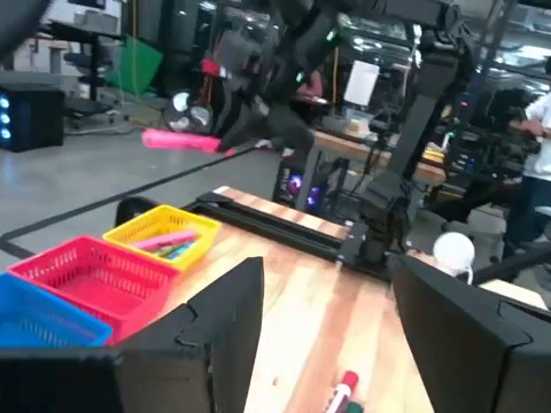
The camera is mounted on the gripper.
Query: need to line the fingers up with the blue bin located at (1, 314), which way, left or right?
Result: left
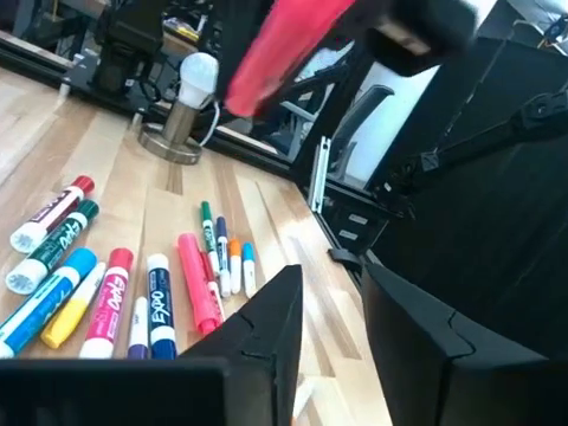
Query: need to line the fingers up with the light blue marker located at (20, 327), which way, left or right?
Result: left
